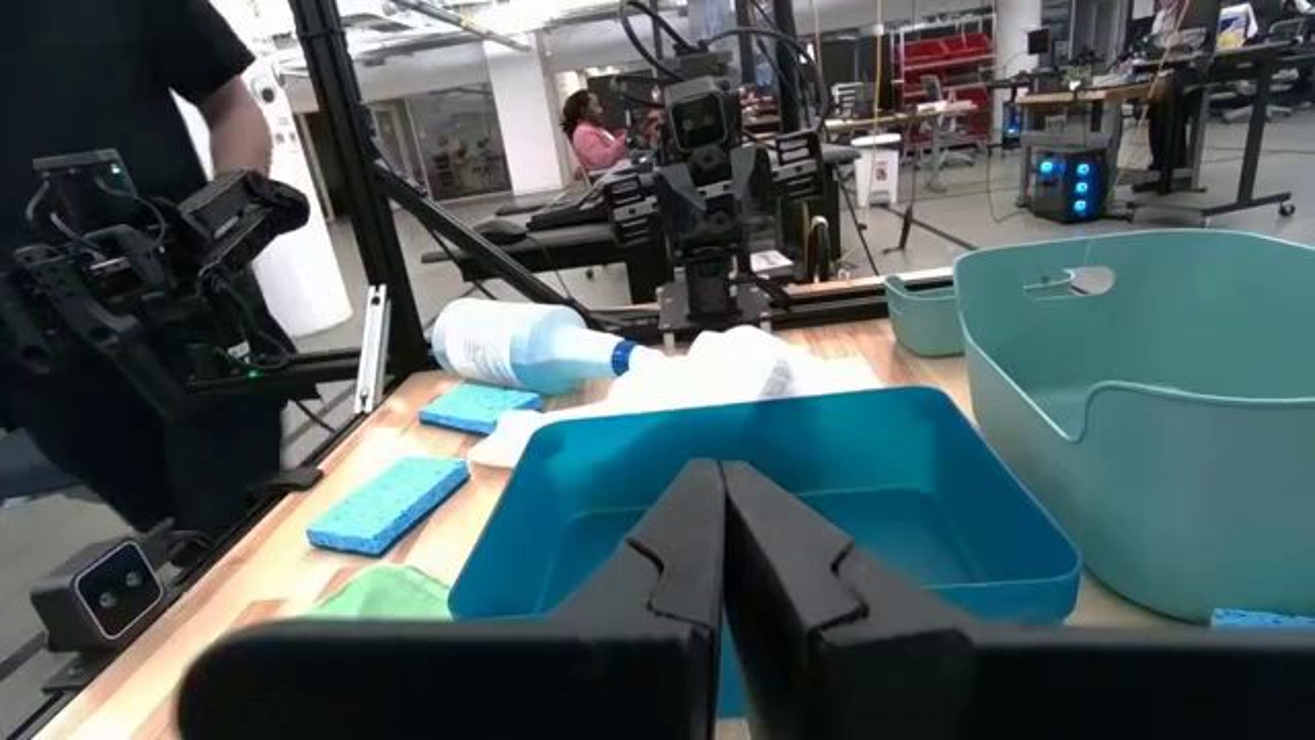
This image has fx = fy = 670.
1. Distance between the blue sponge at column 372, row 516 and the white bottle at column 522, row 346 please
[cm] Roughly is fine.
Around 23 cm.
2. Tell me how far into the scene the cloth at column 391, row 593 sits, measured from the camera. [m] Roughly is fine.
Around 0.38 m.
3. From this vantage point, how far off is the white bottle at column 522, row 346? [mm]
Around 630 mm.
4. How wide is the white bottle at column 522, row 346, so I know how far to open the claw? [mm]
Around 80 mm.
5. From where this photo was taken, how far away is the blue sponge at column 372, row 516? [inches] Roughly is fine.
Around 18 in.
